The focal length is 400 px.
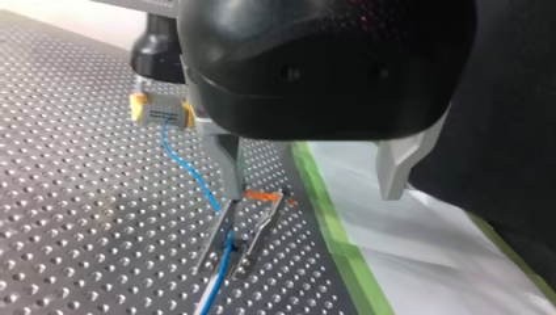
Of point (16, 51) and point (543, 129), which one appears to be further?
point (543, 129)

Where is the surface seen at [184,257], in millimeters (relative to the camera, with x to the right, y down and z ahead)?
(-92, 82, 373)

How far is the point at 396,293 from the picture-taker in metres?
0.472

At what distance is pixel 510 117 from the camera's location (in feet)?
2.485

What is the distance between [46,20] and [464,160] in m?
0.836

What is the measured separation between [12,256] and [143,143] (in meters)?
0.235

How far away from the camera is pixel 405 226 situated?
65.3 centimetres

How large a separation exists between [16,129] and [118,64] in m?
0.291

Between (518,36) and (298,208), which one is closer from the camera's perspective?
(298,208)

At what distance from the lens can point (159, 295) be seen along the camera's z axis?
1.083ft

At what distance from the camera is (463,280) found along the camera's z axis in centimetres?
58.3

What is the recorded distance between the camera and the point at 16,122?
0.434 meters

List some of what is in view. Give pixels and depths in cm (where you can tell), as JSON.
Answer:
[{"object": "green tape", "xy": [331, 218], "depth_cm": 55.2}, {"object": "orange-tipped clip", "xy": [262, 196], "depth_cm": 21.1}, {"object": "connector", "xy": [161, 114]}, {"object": "blue cable", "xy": [198, 177]}]

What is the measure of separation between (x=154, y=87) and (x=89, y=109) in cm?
16.1

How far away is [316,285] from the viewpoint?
421mm

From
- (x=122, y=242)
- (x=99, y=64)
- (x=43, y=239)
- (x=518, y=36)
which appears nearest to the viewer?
(x=43, y=239)

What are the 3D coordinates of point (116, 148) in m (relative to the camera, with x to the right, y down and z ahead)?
(-0.197, -0.025, 0.473)

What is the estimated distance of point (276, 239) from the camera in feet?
1.501
